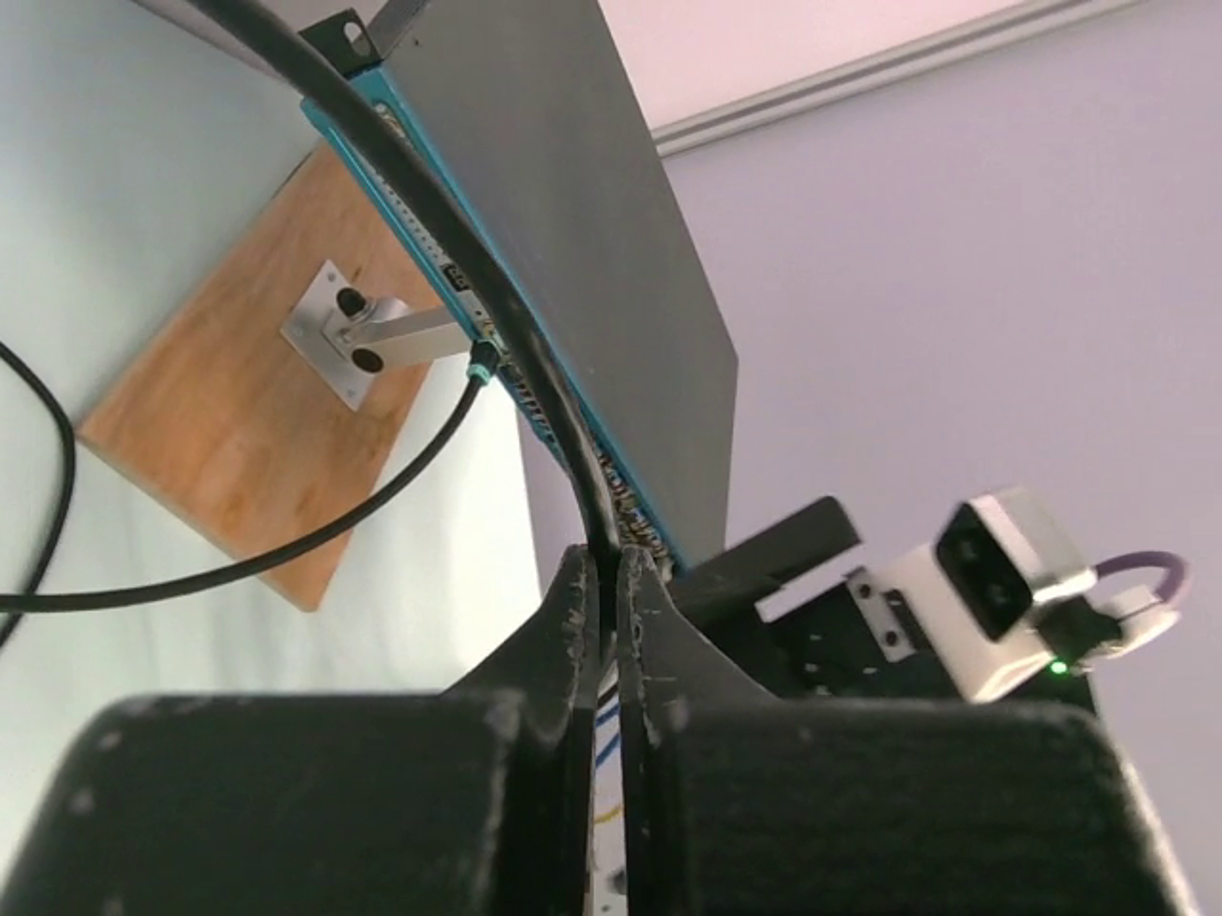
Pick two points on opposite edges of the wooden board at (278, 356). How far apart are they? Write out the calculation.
Physical size ≈ 21.6 cm
Edge pixels: (198, 289), (389, 451)
Apparent size = √((389 − 198)² + (451 − 289)²) = 250 px
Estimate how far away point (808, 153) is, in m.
0.842
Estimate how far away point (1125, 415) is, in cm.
76.0
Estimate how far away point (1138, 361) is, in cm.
75.9
